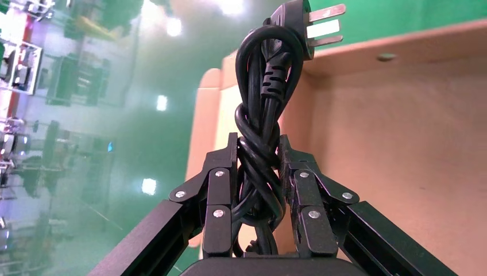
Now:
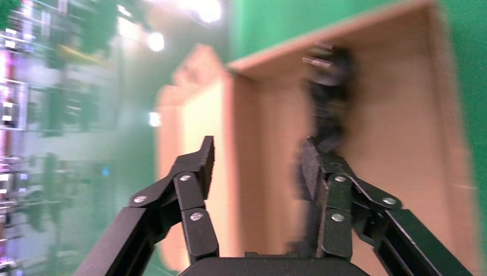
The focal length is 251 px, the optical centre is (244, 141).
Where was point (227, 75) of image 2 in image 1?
hidden
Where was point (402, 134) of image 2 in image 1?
[462, 146]
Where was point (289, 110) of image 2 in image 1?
[343, 108]
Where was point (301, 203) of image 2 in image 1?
hidden
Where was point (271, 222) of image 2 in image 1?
hidden
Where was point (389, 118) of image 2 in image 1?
[450, 129]
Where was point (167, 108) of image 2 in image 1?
[209, 91]
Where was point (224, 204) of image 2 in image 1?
hidden
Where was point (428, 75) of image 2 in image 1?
out of view
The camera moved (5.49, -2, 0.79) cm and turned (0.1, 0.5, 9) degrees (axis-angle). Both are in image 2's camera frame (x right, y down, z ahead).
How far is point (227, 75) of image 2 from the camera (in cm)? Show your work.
Same point in image 1: hidden, so can't triangulate
Depth ≈ 29.3 cm
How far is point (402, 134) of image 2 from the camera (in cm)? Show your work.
Same point in image 1: (462, 146)
Lens distortion: small
Without the rotation = (462, 146) rotated by (-0.1, -0.5, -9) degrees = (456, 113)
Parallax in x = 456 - 402 = 54 px
Pixels from centre = 456 - 244 = 212 px
Depth = (focal length * move right - pixels from centre * move ahead) / parallax = (251 * 5.49 - 212 * 0.79) / 54 = (1377.99 - 167.48) / 54 = 1210.51 / 54 = 22.4 cm
